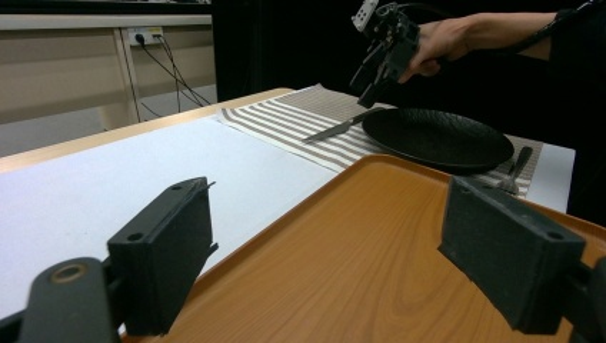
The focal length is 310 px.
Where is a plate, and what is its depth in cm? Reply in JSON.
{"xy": [436, 139], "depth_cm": 46.9}
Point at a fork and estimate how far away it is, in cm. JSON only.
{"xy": [506, 183], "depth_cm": 38.0}
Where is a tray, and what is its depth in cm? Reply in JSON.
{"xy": [343, 276], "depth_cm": 23.9}
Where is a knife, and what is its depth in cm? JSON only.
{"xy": [339, 129], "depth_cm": 49.6}
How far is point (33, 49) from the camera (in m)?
1.088
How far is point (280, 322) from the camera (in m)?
0.203
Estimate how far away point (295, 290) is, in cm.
22.6
